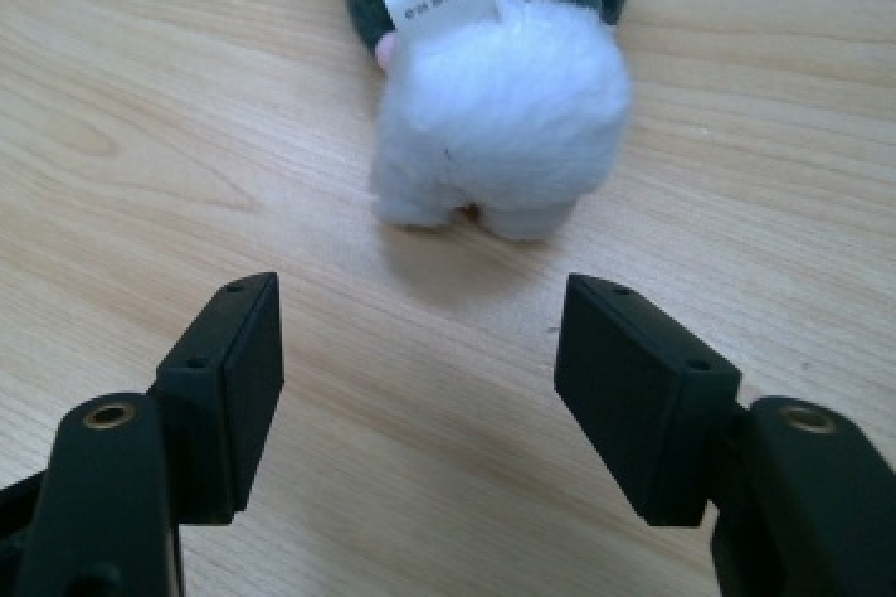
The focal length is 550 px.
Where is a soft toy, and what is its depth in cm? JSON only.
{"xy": [499, 112], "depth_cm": 9.9}
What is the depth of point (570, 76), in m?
0.10
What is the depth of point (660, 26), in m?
0.16
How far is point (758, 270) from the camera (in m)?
0.13
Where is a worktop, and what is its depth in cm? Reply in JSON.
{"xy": [71, 220], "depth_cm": 15.5}
